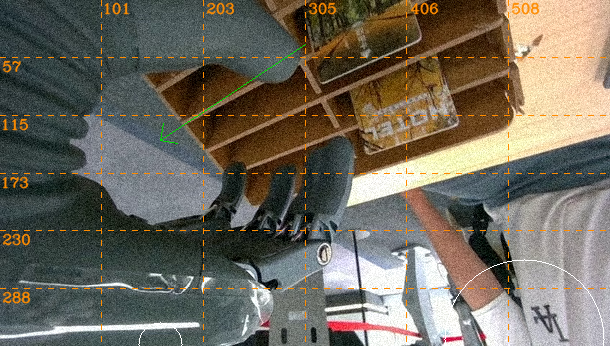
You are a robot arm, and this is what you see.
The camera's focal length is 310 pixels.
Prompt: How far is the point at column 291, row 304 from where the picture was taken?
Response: about 1.32 m

